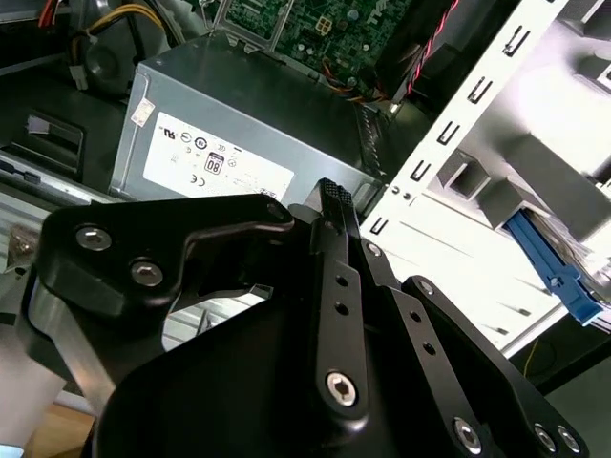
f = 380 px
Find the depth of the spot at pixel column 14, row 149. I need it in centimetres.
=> It's roughly 21.0 cm from the lens.
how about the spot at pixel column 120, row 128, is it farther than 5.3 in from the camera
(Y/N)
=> Y
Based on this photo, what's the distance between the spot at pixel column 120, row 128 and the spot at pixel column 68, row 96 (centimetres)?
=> Around 5.4 cm, point to point.
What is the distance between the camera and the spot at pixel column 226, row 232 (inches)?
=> Looks like 3.8 in.
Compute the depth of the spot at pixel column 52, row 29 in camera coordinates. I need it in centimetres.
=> Close to 28.4 cm.
